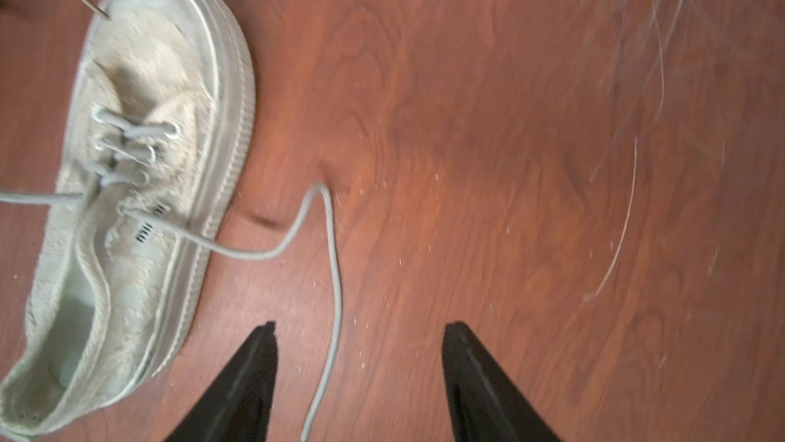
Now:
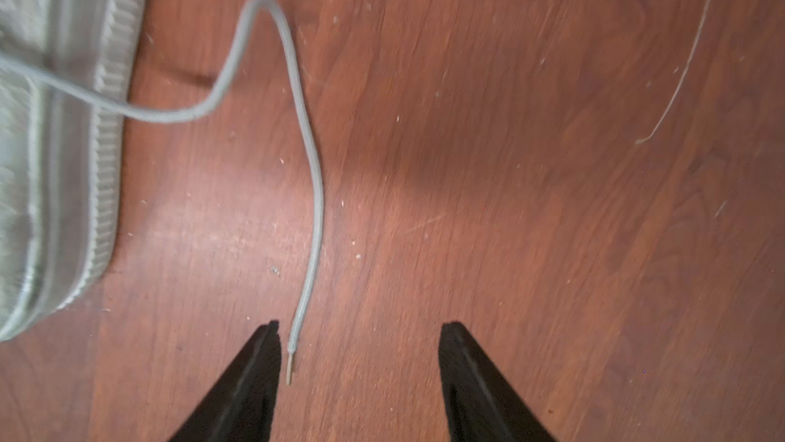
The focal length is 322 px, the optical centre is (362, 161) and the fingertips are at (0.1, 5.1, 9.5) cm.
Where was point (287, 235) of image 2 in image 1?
[311, 341]
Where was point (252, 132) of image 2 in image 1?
[296, 261]
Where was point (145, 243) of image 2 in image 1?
[208, 335]
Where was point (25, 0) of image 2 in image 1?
[185, 189]
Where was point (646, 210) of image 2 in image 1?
[598, 354]
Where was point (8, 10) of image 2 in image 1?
[176, 195]
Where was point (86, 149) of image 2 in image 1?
[189, 269]
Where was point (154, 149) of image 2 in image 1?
[227, 266]
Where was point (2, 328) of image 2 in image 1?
[119, 393]
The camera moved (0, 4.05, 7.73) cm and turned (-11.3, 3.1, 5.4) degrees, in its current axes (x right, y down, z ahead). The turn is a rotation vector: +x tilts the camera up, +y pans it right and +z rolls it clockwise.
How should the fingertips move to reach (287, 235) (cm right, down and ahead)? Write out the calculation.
Same point in image 1: (311, 341)
Lens distortion: small, but non-square pixels can throw off triangulation
Estimated depth ≈ 17.7 cm
Right of the camera ≈ -4.1 cm
Down from the camera ≈ 3.8 cm
Offset = (right, down, depth) − fingertips = (-4.1, 3.8, 17.7) − (0.1, 5.1, 9.5) = (-4.2, -1.3, 8.2) cm
Would closing now pinch that exact spot? no
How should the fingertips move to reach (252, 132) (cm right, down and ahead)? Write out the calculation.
Same point in image 1: (296, 261)
Lens distortion: small, but non-square pixels can throw off triangulation
Estimated depth ≈ 16.6 cm
Right of the camera = (x − centre x) × depth ÷ focal length = (252 − 362) × 16.6 ÷ 322 = -5.7 cm
Down from the camera = (y − centre y) × depth ÷ focal length = (132 − 161) × 16.6 ÷ 322 = -1.5 cm
Offset = (right, down, depth) − fingertips = (-5.7, -1.5, 16.6) − (0.1, 5.1, 9.5) = (-5.8, -6.6, 7.1) cm
Would closing now pinch that exact spot? no
